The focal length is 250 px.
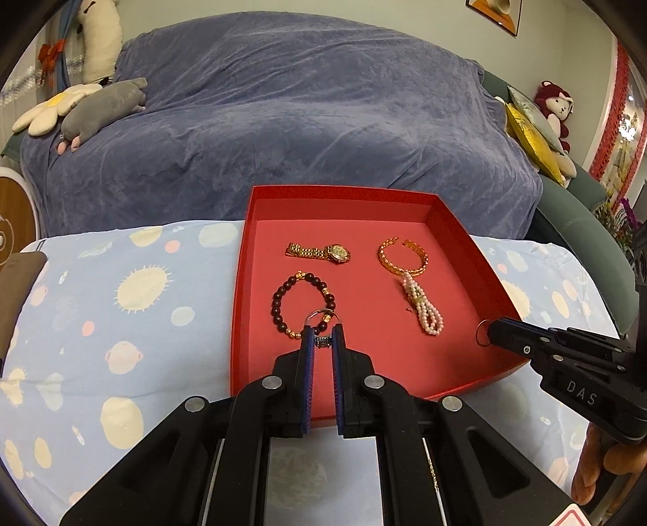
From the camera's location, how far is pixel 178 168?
57.8cm

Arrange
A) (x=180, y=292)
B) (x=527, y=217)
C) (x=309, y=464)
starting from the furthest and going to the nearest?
(x=527, y=217) > (x=180, y=292) > (x=309, y=464)

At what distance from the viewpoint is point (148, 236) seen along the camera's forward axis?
256 mm

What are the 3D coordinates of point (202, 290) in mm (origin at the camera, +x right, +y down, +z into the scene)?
(-117, 17, 219)

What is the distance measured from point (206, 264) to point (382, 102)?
98.2 centimetres

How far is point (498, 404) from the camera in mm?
172

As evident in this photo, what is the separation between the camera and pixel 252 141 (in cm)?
58.6

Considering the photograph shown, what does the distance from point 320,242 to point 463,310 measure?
17.7cm

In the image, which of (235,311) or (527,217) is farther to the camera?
(527,217)

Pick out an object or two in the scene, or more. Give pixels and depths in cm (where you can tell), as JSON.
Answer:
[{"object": "red tray", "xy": [455, 227], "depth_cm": 27.2}, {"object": "silver ring", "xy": [320, 314]}]

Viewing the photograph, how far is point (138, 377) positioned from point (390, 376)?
0.210 m

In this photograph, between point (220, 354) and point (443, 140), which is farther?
point (443, 140)

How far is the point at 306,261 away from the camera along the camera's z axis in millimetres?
261

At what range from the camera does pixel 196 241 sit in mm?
262

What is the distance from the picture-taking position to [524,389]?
0.181 m

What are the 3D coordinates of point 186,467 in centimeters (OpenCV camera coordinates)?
(-3.3, 4.7, 3.9)

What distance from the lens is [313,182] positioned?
2.188ft

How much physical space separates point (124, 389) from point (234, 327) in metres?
0.122
